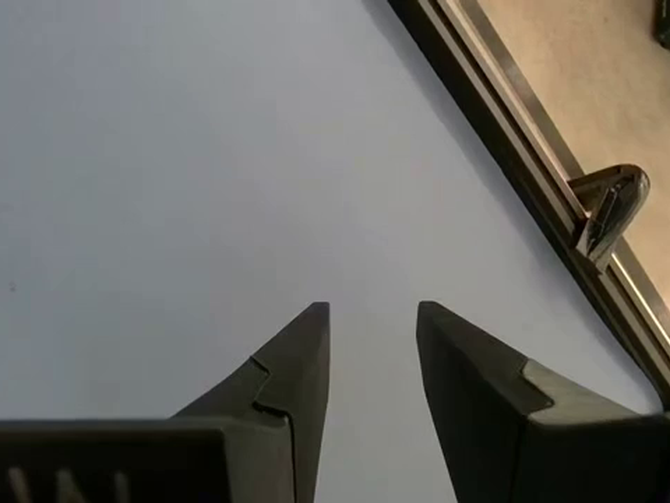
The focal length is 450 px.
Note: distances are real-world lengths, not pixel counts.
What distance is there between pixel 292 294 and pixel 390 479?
102mm

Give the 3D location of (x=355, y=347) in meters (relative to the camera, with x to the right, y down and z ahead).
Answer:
(0.010, 0.048, 0.227)

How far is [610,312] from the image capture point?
0.283 meters

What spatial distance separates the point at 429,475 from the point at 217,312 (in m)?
0.134

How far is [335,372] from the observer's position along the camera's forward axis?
0.221 m

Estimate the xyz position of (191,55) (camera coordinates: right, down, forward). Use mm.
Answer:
(-71, -97, 225)

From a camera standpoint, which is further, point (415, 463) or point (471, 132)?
point (471, 132)

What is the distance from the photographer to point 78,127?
0.201 metres

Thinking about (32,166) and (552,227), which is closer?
(32,166)

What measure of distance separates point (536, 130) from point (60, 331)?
27.9 centimetres

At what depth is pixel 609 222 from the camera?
267 millimetres

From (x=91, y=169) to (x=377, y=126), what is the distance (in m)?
0.146

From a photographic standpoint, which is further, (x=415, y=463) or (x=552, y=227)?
(x=552, y=227)

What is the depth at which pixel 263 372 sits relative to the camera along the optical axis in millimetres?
70

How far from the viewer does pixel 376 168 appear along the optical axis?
0.822ft

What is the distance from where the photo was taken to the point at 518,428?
6.2 centimetres

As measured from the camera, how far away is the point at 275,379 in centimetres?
6.8
